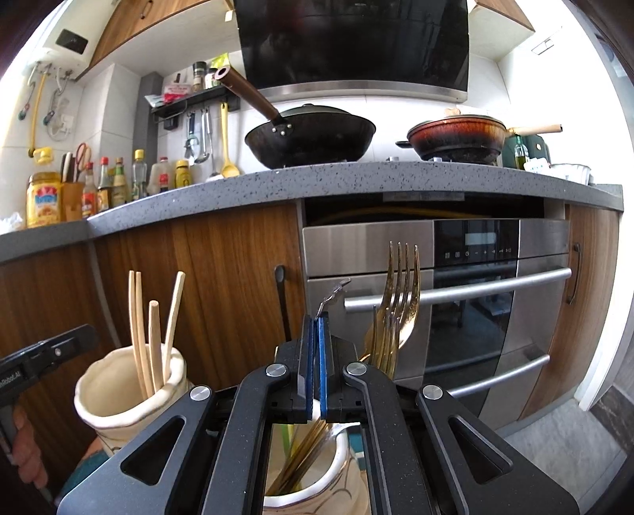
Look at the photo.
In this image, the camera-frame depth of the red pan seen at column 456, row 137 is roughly 49.3 centimeters.
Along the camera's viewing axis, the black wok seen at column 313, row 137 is 50.4 centimeters out.
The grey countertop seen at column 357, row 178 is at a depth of 30.7 centimeters.
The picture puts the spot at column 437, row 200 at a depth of 44.0 centimeters.
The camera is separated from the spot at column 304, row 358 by 8.9 centimeters.
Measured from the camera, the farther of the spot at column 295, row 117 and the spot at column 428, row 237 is the spot at column 295, row 117.
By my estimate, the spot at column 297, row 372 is 8.4 centimeters from the camera.
